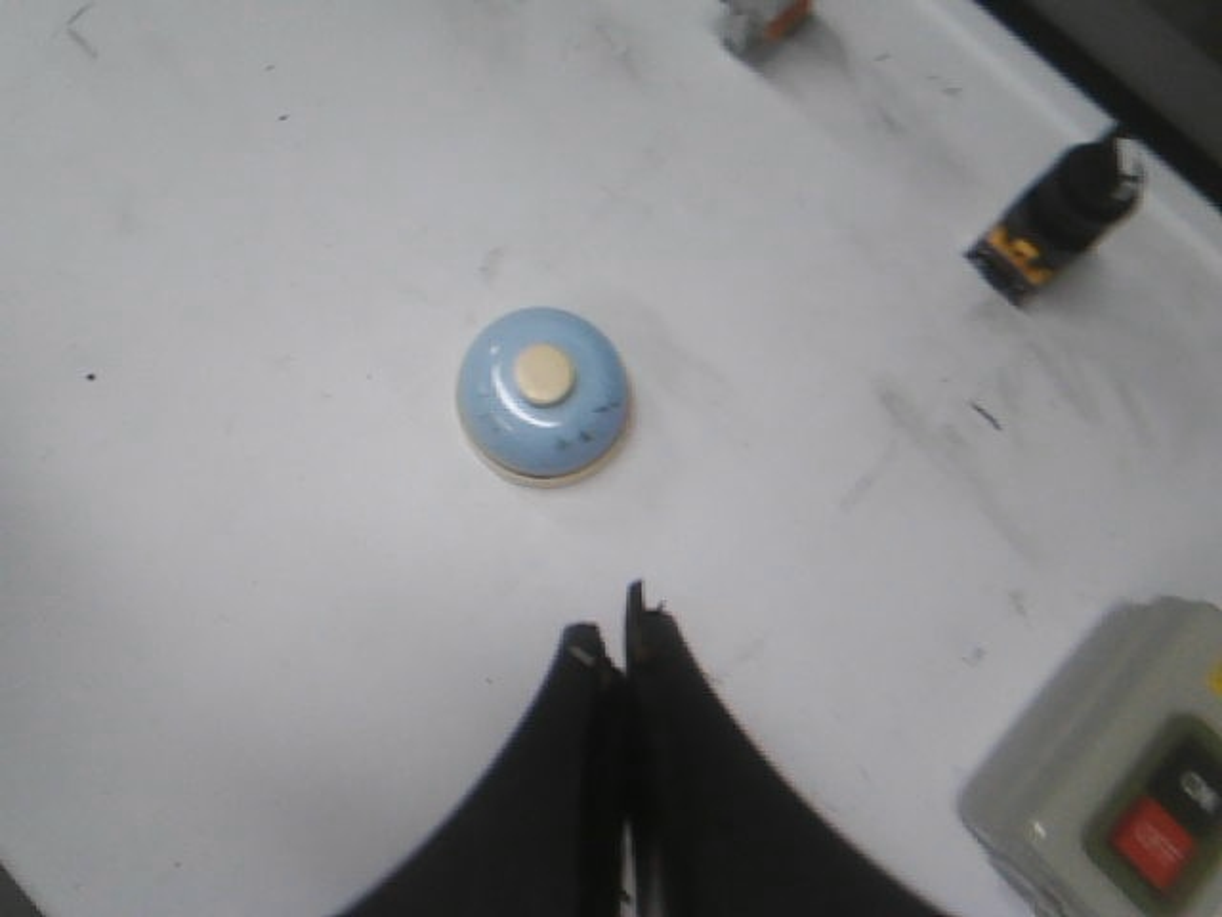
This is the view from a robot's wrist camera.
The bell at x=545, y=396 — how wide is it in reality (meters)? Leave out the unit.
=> 0.056
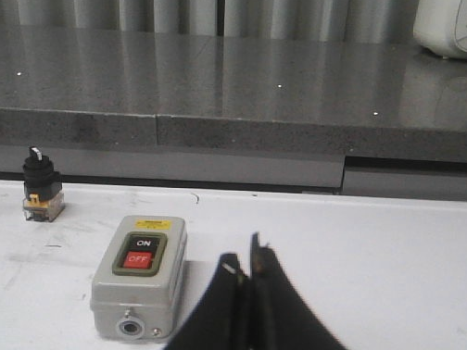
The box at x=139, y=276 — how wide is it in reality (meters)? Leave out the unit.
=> 0.066
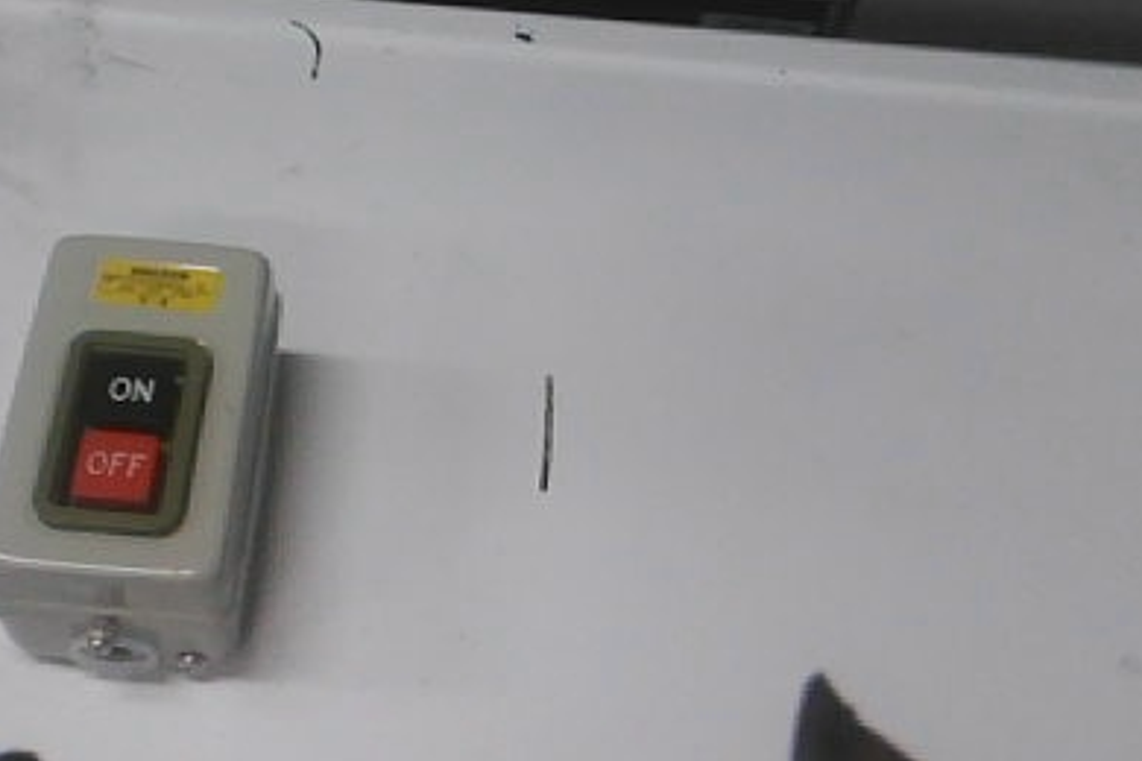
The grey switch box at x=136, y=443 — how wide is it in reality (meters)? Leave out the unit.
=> 0.061
